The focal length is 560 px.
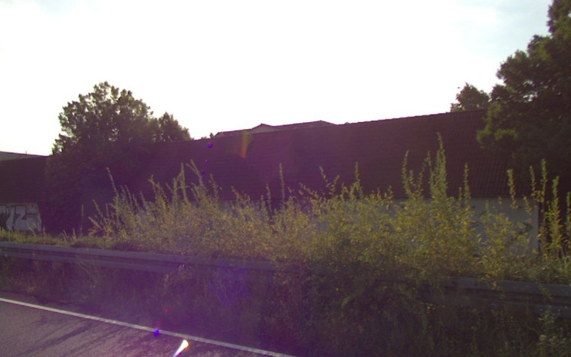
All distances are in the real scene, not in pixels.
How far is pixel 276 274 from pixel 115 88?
3506 centimetres

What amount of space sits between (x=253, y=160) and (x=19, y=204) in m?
23.4

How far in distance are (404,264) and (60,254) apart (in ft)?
21.5

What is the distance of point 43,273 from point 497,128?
20.1 metres

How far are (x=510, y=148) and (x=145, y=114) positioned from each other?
24.2m

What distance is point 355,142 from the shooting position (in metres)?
30.5

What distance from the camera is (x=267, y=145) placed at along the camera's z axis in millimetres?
33760

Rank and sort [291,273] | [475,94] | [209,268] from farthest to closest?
[475,94] → [209,268] → [291,273]

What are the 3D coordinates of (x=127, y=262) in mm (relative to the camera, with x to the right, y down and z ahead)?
(-2578, 1336, 8800)

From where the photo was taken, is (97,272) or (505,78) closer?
(97,272)

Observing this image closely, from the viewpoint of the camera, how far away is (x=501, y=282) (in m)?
5.93

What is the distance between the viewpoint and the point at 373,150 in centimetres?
2945

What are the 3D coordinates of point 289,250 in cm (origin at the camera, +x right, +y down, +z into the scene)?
(3, 86, 697)

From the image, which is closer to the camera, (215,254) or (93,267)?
(215,254)

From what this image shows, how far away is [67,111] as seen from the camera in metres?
37.8

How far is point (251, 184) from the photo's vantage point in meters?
31.8

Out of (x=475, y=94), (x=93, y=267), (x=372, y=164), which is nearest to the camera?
(x=93, y=267)

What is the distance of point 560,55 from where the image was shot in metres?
21.4

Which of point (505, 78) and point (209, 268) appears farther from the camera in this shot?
point (505, 78)

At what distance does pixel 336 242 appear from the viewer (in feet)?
21.0

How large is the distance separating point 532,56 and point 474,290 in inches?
731

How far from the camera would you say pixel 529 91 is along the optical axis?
22748 millimetres

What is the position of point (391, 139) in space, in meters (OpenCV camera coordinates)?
(5.17, -1.91, 29.45)
